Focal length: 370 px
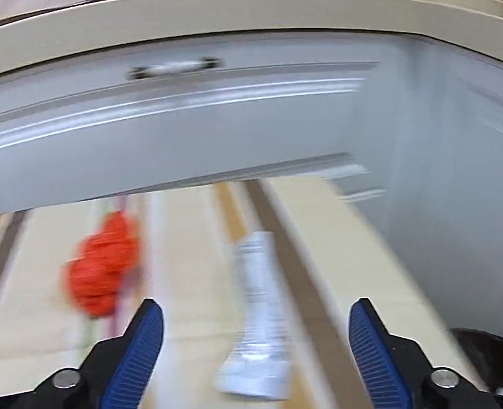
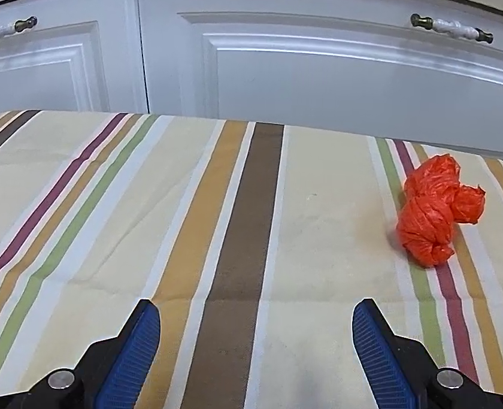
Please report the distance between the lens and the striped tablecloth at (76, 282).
21.3 cm.
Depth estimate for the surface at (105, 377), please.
7.5 cm.
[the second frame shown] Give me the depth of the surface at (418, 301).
20.5 cm.
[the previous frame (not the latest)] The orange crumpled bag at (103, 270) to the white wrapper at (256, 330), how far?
12.6 cm.
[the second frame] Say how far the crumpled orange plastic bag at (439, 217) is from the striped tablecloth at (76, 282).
23.5 cm.
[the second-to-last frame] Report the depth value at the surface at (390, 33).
53.9 cm.
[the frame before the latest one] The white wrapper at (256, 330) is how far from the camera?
22.2 cm.
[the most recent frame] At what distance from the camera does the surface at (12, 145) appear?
34.9 cm.
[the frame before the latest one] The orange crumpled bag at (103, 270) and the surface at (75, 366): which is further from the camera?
The orange crumpled bag at (103, 270).
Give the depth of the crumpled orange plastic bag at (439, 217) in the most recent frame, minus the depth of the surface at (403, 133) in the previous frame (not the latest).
-44.3 cm.
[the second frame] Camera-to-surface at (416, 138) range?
49.3 cm.
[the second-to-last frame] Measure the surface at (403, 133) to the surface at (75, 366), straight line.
65.2 cm.
